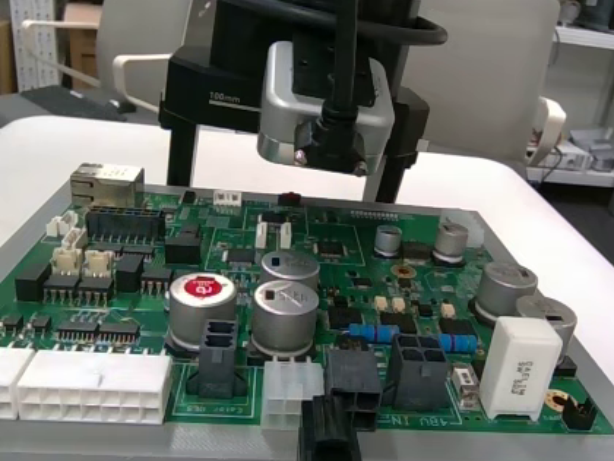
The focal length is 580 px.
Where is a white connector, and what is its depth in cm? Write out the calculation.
Location: (50, 384)
Edges: (92, 420), (95, 353)
Size in pixels = sqrt((95 - 92)**2 + (420 - 353)**2) = 67 px
True size ~ 1.6 cm
Distance = focal length * true size / size in pixels = 580 * 1.6 / 67 = 13.9 cm
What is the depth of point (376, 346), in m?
0.171
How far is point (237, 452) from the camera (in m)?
0.127
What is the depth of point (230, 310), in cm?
16.2
